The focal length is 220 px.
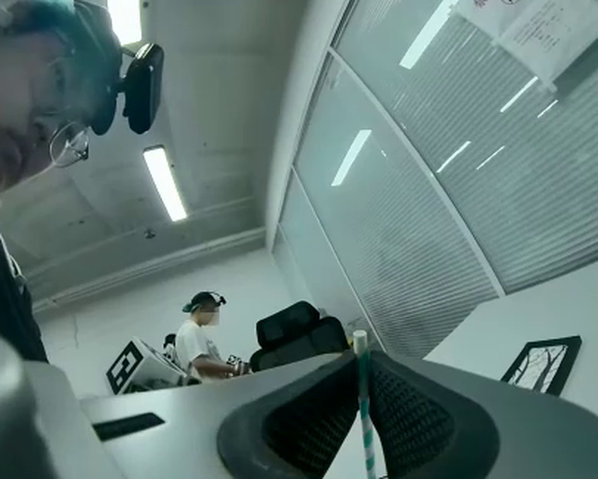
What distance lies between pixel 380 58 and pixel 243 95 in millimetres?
2091

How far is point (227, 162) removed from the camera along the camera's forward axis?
324.6cm

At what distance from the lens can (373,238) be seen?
4.245 feet

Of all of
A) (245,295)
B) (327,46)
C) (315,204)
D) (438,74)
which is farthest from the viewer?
(245,295)

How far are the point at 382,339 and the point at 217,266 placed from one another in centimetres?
313.6

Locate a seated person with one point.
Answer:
(199,335)

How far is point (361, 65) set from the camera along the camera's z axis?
0.99 metres

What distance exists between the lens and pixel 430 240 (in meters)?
0.89

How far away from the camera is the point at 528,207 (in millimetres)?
467

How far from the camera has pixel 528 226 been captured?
0.48 m

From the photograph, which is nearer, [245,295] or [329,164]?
[329,164]

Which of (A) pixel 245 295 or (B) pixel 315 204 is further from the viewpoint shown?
(A) pixel 245 295

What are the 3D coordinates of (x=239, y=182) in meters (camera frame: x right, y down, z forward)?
(-0.969, -0.906, 3.604)

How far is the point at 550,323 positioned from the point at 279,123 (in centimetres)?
241.7

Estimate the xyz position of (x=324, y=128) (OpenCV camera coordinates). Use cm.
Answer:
(15.3, -77.9, 148.2)

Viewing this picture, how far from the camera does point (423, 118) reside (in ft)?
2.49

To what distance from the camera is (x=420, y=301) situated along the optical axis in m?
1.04

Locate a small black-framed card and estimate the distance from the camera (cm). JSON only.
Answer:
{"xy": [539, 363], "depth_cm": 19.3}

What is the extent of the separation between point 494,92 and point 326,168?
47.49 inches

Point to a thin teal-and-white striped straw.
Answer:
(364, 432)
